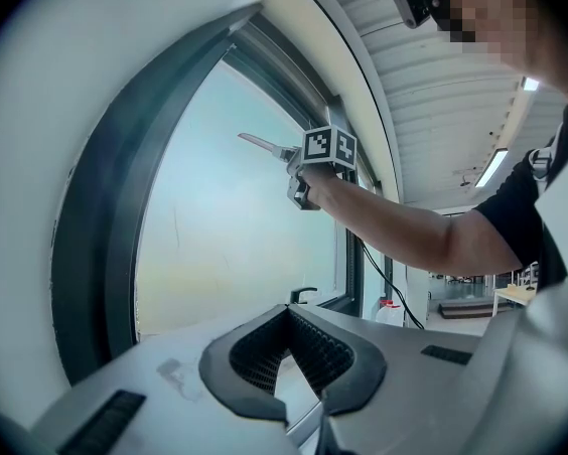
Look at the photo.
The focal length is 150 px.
[INFO] measured distance the squeegee located at (x=260, y=142) to the spot at pixel (x=242, y=217): 20.8 cm
[INFO] the squeegee located at (x=260, y=142) z-depth: 37.5 cm
[INFO] depth at the spot at pixel (x=374, y=228): 22.4 cm
